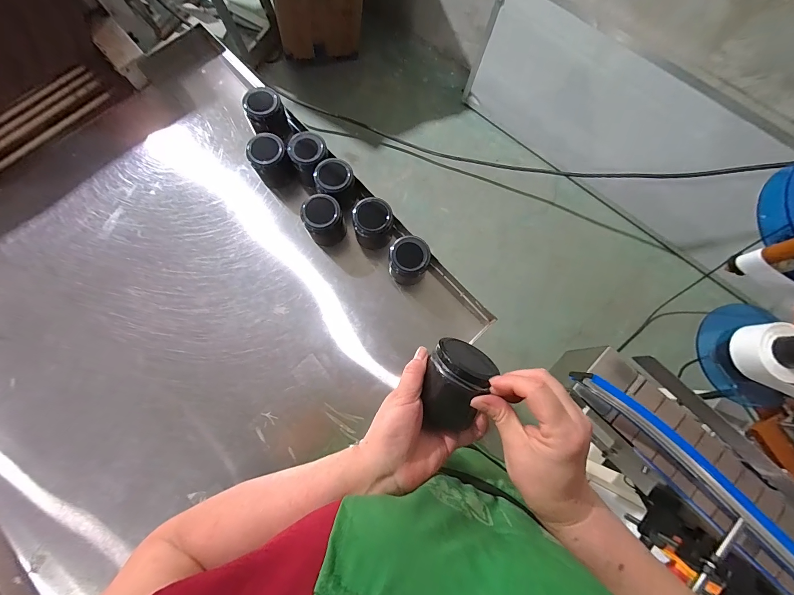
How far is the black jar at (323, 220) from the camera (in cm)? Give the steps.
Edges: (323, 194), (323, 247)
Physical size ≈ 9.3 cm
Size in pixels = 247 - 194 = 53 px
Focal length ≈ 340 px
Distance from the camera = focal length × physical size / size in pixels = 340 × 9.3 / 53 = 59.7 cm
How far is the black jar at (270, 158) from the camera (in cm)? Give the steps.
Edges: (255, 134), (286, 187)
Physical size ≈ 10.9 cm
Size in pixels = √((286 - 255)² + (187 - 134)²) = 61 px
Distance from the camera = focal length × physical size / size in pixels = 340 × 10.9 / 61 = 60.8 cm
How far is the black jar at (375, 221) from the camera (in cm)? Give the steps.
Edges: (372, 197), (372, 251)
Physical size ≈ 9.4 cm
Size in pixels = 251 - 197 = 54 px
Distance from the camera = focal length × physical size / size in pixels = 340 × 9.4 / 54 = 59.2 cm
